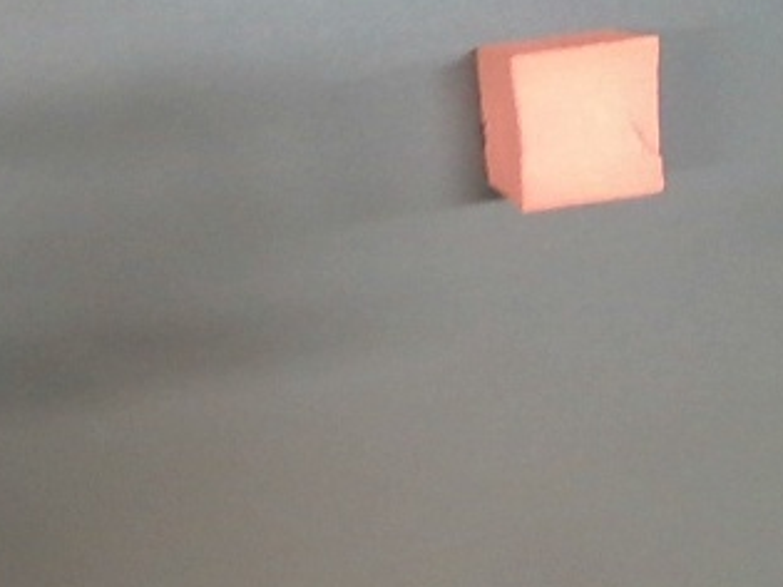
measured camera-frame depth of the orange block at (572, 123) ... 39 cm
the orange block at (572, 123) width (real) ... 8 cm
